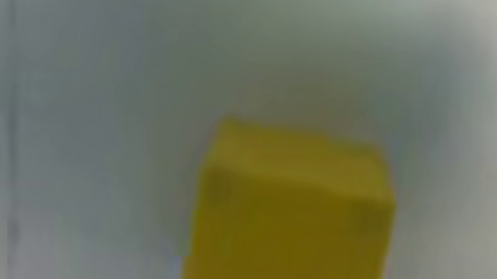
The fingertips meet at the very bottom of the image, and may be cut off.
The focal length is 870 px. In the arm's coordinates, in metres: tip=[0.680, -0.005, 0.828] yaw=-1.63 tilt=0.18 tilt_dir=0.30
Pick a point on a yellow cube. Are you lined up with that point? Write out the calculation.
Yellow cube: pixel (291, 225)
Where the gripper would land: (280, 93)
Offset right in the picture ≈ 0.003 m
Offset up in the picture ≈ -0.018 m
Picture right, in the arm's axes = (cos(yaw), sin(yaw)) = (cos(-1.63), sin(-1.63)) = (-0.059, -0.998)
Picture up, in the arm's axes = (-sin(yaw), cos(yaw)) = (0.998, -0.059)
Move = offset right · picture right + offset up · picture up = 0.003 · (-0.059, -0.998) + (-0.018) · (0.998, -0.059) = (-0.018, -0.002) m
New position = tip + move = (0.680, -0.005) + (-0.018, -0.002) = (0.662, -0.007) m
Distance to move = √((-0.018)² + (-0.002)²) = 0.018 m
Lined up (within 0.02 m)? 0.018 < 0.02, so yes
